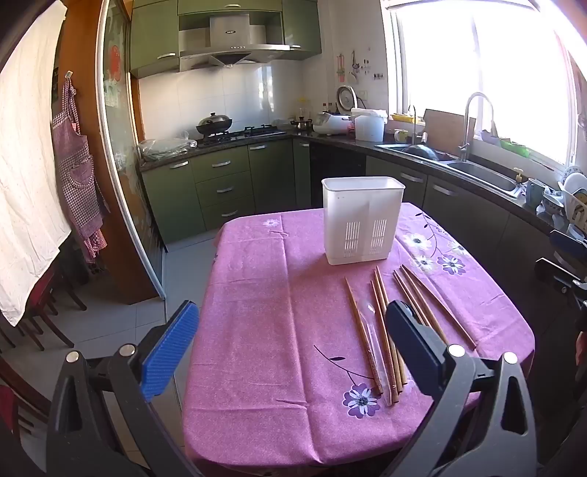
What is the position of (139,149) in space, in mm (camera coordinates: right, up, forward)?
(-1230, 737, 1410)

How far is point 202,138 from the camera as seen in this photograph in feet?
6.135

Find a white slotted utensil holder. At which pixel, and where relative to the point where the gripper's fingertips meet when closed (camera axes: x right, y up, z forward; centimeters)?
(362, 219), offset (12.4, 7.1, 24.9)

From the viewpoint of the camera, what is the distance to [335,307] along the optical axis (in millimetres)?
349

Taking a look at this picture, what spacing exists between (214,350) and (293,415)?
147 millimetres

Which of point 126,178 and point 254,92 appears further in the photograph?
point 254,92

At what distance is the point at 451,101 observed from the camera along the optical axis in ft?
3.359

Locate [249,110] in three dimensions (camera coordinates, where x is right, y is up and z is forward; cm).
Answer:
(-42.7, 132.0, 200.8)

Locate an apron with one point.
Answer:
(79, 184)

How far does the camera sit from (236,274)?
0.432m

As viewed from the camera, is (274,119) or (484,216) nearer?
(484,216)

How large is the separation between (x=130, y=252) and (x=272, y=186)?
4.247 feet

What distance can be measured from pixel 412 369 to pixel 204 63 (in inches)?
92.58

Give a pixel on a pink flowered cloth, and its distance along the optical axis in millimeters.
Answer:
(264, 323), 331 millimeters

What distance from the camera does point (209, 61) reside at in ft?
4.831

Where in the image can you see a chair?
(40,312)

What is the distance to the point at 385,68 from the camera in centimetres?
124.4

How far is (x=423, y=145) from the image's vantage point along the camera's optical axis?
108.8 cm

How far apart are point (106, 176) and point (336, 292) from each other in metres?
1.210

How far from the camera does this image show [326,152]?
4.754 feet

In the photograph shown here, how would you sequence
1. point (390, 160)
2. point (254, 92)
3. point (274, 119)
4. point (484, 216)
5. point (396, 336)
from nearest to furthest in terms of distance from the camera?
1. point (396, 336)
2. point (484, 216)
3. point (390, 160)
4. point (254, 92)
5. point (274, 119)
